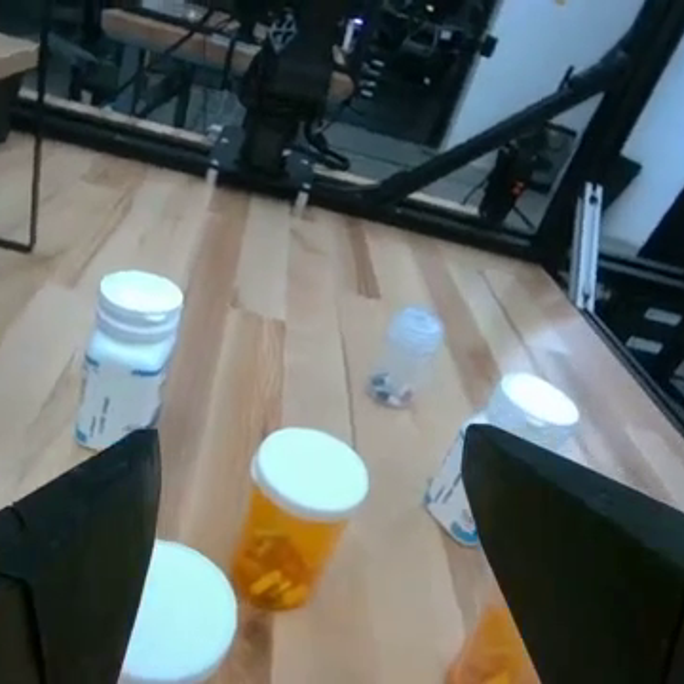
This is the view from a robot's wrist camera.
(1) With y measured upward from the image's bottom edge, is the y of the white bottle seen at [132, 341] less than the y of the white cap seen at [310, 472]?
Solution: no
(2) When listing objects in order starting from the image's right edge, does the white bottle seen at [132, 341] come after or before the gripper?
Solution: after
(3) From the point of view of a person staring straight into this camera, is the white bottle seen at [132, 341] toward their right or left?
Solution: right
